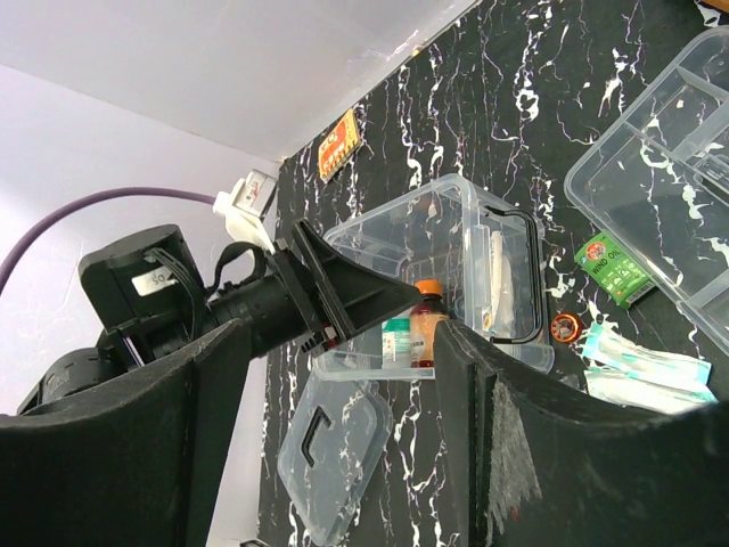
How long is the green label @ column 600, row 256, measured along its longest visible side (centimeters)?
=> 6cm
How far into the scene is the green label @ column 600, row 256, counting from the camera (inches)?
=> 14in
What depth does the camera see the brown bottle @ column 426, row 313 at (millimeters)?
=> 472mm
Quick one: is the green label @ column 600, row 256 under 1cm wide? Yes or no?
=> no
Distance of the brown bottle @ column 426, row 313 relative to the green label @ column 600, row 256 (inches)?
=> 7in
